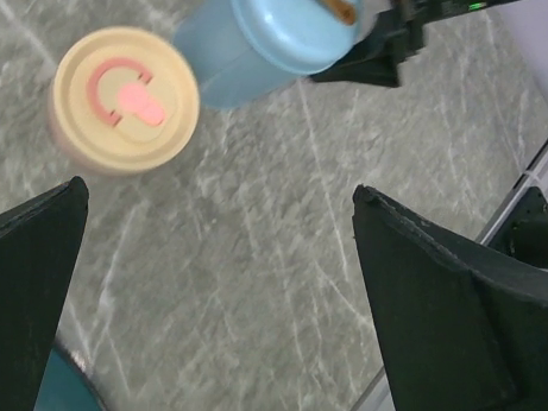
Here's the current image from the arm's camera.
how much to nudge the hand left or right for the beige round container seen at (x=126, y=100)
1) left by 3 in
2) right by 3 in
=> 1
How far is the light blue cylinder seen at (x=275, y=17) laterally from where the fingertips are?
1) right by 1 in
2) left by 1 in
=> 1
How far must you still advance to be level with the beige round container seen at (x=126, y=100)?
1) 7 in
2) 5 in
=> 1
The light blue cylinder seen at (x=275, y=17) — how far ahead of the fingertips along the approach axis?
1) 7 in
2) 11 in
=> 1
